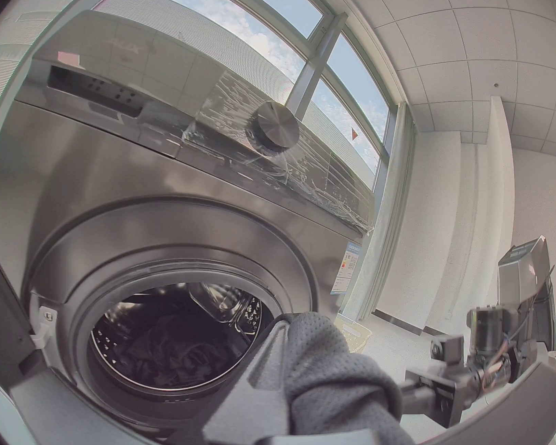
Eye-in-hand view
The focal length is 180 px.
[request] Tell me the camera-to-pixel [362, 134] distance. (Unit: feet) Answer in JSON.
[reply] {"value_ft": 5.3}
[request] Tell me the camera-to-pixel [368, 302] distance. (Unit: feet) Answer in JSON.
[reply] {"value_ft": 5.8}
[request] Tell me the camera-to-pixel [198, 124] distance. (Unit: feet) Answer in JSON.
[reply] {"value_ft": 0.5}
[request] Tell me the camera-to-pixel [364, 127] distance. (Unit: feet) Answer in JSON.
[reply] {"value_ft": 5.1}
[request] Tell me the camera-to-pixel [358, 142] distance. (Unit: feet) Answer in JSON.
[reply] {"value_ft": 5.2}
